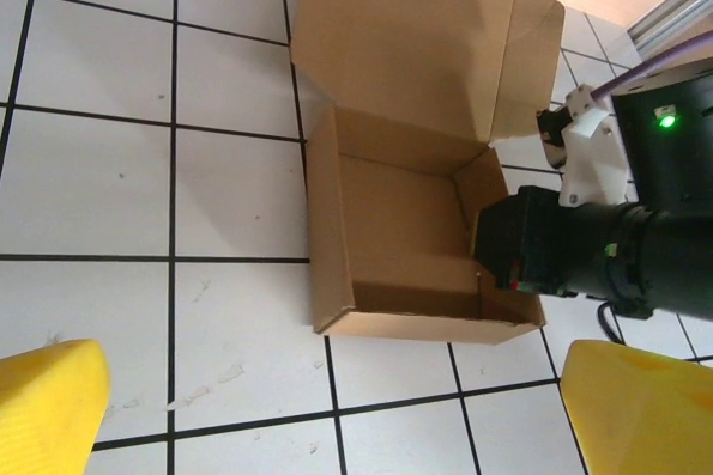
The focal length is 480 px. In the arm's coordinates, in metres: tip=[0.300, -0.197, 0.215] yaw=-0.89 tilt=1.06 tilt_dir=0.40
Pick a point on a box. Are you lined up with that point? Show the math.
Box: pixel (408, 217)
Where the gripper would land if lowered vertically: (164, 427)
Offset right in the picture ≈ 0.164 m
Offset up in the picture ≈ 0.160 m
Picture right, in the arm's axes = (cos(yaw), sin(yaw)) = (cos(-0.89), sin(-0.89)) = (0.629, -0.777)
Picture up, in the arm's axes = (-sin(yaw), cos(yaw)) = (0.777, 0.629)
Move = offset right · picture right + offset up · picture up = 0.164 · (0.629, -0.777) + 0.160 · (0.777, 0.629) = (0.227, -0.027) m
Target = tip + move = (0.300, -0.197) + (0.227, -0.027) = (0.527, -0.224) m
Distance to move = √(0.227² + (-0.027)²) = 0.229 m
Lined up (within 0.02 m)? 0.229 ≥ 0.02, so no
